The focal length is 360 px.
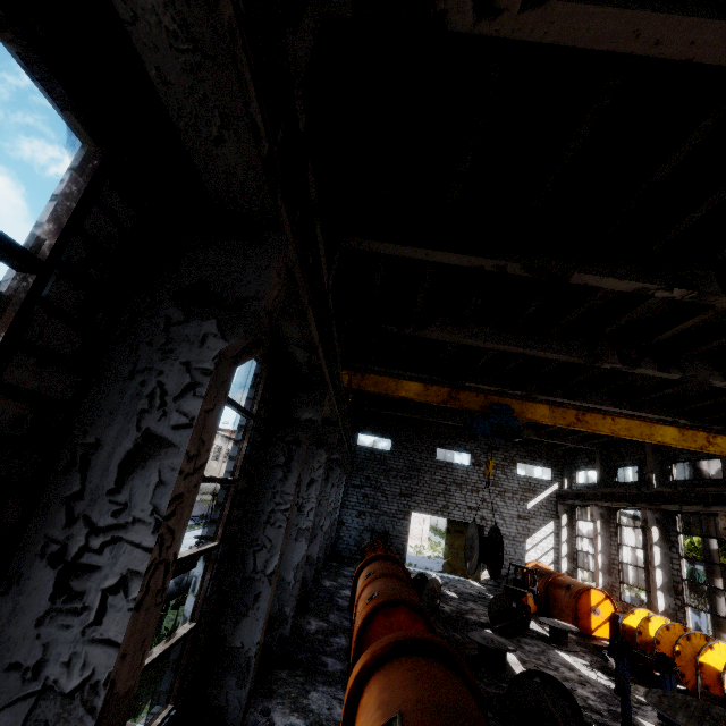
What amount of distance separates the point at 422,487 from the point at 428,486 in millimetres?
453

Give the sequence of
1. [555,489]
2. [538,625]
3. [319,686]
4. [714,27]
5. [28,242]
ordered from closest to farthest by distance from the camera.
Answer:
[28,242], [714,27], [319,686], [538,625], [555,489]

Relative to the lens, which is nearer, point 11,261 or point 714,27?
point 11,261

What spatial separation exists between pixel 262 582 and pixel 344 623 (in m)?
9.49

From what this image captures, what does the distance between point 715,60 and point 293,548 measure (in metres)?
12.3

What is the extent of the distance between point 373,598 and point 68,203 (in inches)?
442

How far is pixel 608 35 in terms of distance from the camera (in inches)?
168

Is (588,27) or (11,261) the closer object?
(11,261)

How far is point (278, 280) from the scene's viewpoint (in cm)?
303

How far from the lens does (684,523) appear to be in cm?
6297

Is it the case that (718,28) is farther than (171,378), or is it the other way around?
(718,28)

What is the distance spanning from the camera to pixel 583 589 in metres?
18.3

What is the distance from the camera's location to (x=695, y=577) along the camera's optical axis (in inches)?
1960

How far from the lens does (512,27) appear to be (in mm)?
4359

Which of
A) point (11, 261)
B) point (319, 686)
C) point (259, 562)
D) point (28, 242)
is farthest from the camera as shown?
point (319, 686)

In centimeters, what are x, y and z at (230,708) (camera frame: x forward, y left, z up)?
(560, 204, -533)

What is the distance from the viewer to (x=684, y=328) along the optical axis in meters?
10.7

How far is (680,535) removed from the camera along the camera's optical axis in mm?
18109

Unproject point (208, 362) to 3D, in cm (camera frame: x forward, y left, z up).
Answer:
(261, 111, 0)

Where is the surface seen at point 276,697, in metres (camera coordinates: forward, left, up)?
(7.97, 1.91, -7.34)

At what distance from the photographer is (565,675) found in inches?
494

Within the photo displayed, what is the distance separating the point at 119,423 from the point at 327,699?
9296 millimetres

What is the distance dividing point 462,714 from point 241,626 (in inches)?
139
